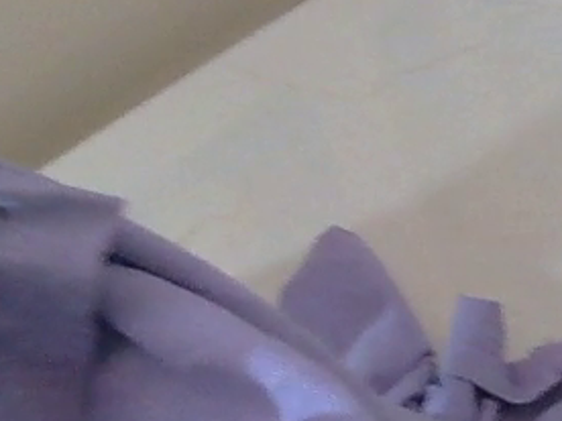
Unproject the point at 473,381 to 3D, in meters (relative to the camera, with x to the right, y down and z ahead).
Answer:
(0.089, 0.079, 0.361)

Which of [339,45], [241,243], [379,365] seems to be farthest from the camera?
[339,45]

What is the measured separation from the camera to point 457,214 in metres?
0.501

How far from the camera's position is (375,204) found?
1.753ft

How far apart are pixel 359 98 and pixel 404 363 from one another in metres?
0.281

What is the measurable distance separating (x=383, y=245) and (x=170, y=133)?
0.835ft

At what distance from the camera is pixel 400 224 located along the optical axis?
51.2cm

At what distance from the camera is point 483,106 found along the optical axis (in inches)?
22.30

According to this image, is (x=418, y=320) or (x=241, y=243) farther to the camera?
(x=241, y=243)

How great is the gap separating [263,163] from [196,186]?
0.055m

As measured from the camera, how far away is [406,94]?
0.611 metres

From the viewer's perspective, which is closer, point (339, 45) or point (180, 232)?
point (180, 232)

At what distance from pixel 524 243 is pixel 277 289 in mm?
155

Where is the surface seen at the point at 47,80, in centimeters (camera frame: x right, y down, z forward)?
(-21.3, -11.9, 76.2)

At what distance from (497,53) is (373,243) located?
0.661 ft

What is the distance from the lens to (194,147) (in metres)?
0.658

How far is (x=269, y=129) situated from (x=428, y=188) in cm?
16.3

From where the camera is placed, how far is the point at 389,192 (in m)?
0.537

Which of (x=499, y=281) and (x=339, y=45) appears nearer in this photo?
(x=499, y=281)

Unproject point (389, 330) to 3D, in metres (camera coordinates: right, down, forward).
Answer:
(0.058, 0.064, 0.421)

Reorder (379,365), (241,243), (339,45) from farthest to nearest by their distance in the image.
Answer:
(339,45) > (241,243) > (379,365)

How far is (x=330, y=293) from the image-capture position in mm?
472

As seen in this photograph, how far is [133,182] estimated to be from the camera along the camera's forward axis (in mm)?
653
